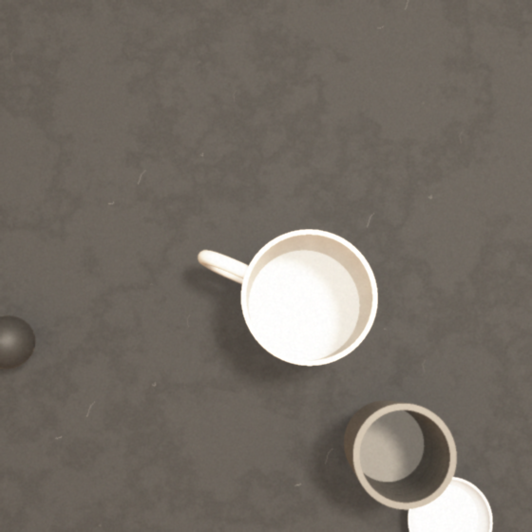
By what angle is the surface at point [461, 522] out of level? approx. 0 deg
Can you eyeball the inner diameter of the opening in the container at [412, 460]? approx. 6.0 centimeters
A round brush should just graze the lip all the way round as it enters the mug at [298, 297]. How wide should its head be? approx. 8.6 centimeters
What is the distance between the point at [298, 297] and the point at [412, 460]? approx. 15.0 centimeters
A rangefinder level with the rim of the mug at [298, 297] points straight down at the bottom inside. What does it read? approx. 7.1 centimeters
